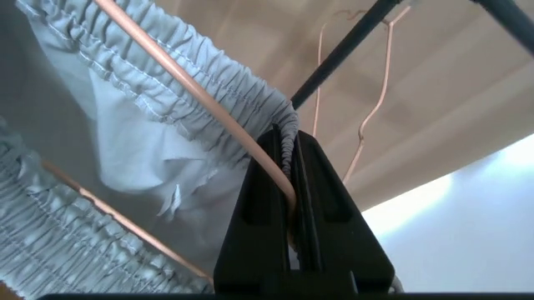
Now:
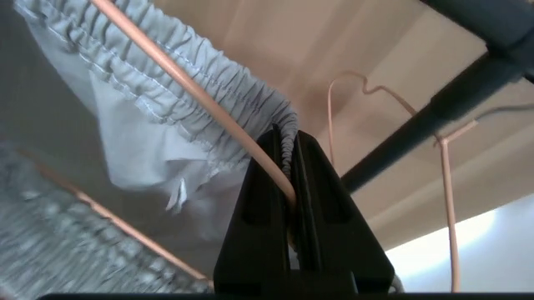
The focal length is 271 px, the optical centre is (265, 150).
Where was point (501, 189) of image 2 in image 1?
[459, 155]
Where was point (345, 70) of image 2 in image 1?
[337, 20]
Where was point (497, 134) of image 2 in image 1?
[459, 101]
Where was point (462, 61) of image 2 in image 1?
[434, 26]
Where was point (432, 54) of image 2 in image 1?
[410, 16]
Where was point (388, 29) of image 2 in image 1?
out of view
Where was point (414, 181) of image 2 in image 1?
[387, 144]
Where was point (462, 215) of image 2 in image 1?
[425, 178]
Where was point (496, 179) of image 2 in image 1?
[455, 145]
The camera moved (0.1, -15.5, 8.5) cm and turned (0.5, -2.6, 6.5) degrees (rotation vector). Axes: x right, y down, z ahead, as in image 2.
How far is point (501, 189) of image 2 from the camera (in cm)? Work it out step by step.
Same point in image 1: (459, 155)
Lens distortion: small
With the camera's turn undone = (459, 155) rotated by (-0.5, 2.6, -6.5) degrees = (478, 134)
Disparity in y = 134 - 189 = -55 px
Pixels from centre = 134 - 150 = -16 px
Depth = (focal length · move down - pixels from centre · move ahead) / disparity = (271 · (-15.5) - (-16) · 8.5) / (-55) = (-4200.5 - (-136)) / (-55) = -4064.5 / (-55) = 73.9 cm
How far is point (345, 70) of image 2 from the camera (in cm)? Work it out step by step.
Same point in image 1: (337, 20)
Lens distortion: small
With the camera's turn undone = (337, 20) rotated by (-0.5, 2.6, -6.5) degrees = (335, 13)
Disparity in y = 13 - 70 = -57 px
Pixels from centre = 13 - 150 = -137 px
Depth = (focal length · move down - pixels from centre · move ahead) / disparity = (271 · (-15.5) - (-137) · 8.5) / (-57) = (-4200.5 - (-1164.5)) / (-57) = -3036 / (-57) = 53.3 cm
